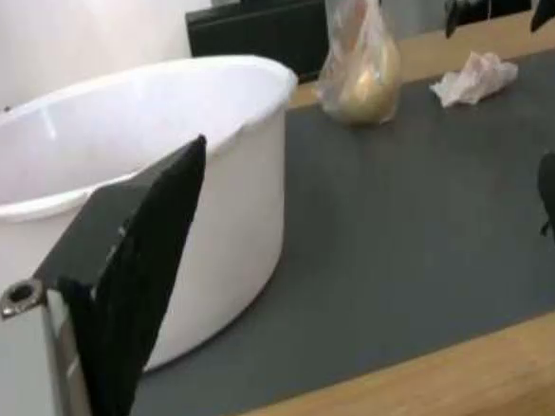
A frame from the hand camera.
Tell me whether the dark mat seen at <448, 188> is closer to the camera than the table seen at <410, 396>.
no

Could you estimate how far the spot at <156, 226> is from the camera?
around 10.8 cm

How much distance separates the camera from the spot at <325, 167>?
around 43.5 cm

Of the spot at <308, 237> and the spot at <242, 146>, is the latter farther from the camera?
no

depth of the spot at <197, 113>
around 40.1 cm

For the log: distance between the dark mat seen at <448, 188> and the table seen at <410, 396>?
around 17.8 cm

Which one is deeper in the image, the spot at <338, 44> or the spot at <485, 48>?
the spot at <485, 48>

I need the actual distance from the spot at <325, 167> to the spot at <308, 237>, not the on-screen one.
around 10.2 cm

